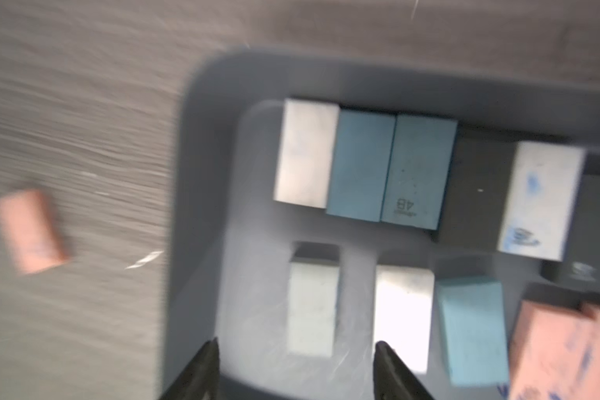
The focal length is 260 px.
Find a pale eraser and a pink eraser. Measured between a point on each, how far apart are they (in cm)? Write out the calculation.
Pale eraser: at (311, 308), depth ≈ 13.2 cm
Pink eraser: at (31, 231), depth ≈ 15.6 cm
Difference across the image ≈ 17.0 cm
Depth difference = 15.6 - 13.2 = 2.4 cm
Total distance = sqrt(difference across the image^2 + depth difference^2) = sqrt(17.0^2 + 2.4^2) = 17.2 cm
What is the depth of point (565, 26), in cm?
10.9
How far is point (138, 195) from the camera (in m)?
0.154
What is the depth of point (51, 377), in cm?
18.3
